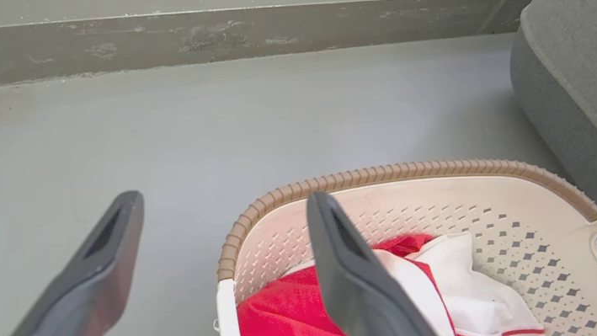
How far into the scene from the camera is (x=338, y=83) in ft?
1.741

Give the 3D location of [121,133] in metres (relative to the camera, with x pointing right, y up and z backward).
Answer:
(-0.185, 0.038, -0.408)

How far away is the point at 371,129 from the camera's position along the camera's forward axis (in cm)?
50.6

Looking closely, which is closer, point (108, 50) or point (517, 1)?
point (108, 50)

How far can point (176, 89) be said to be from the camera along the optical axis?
1.502 feet

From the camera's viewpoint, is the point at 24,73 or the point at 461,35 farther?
the point at 461,35

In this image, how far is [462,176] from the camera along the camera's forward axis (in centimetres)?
33.7

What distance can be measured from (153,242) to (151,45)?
22.5 cm

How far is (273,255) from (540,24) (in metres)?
0.398

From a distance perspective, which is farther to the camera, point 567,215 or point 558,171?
point 558,171

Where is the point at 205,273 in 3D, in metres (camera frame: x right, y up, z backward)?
(-0.084, -0.096, -0.363)

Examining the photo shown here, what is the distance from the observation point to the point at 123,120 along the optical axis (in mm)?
416

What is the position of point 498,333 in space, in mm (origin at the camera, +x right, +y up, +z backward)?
(159, -134, -363)

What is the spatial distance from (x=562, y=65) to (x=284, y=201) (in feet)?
1.205

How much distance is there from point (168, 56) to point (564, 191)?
0.390m

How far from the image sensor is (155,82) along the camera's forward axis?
0.454 meters

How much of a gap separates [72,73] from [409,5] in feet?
1.376

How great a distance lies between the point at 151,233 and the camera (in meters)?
0.364

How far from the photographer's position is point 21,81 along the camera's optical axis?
1.307 feet

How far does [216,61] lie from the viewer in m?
0.497

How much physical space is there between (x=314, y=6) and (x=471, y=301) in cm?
34.5
